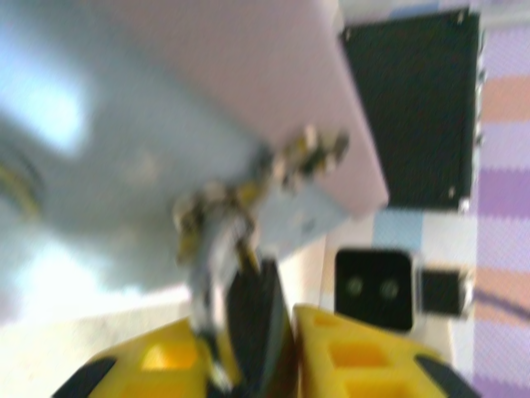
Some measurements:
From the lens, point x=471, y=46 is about 45.3 cm away.
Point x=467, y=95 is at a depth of 44.8 cm.
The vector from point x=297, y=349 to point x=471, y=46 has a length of 53.6 cm.
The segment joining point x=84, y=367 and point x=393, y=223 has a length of 63.8 cm.
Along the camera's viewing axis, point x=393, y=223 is 62.8 cm out.
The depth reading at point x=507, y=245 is 54.7 cm.
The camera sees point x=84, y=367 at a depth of 6.0 cm.
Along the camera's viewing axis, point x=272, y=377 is 6.2 cm out.
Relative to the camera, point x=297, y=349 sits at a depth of 7.8 cm.
